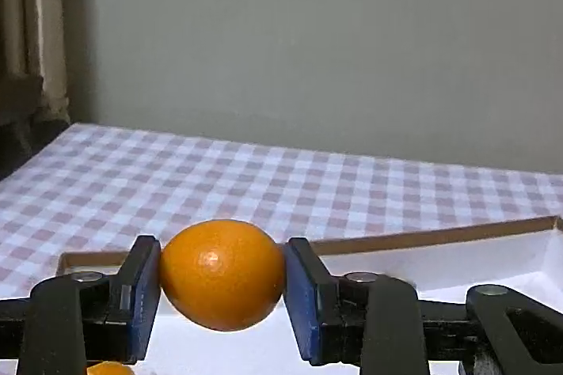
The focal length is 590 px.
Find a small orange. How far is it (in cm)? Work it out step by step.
Position in the image: (221, 271)
Edge pixels: (221, 219), (221, 330)
Apparent span = 330 - 219 = 111 px
Actual span ≈ 2.8 cm
Depth = focal length × actual span / apparent span = 590 × 2.8 / 111 = 14.9 cm
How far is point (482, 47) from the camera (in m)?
0.558
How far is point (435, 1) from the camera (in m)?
0.561
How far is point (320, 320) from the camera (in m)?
0.103
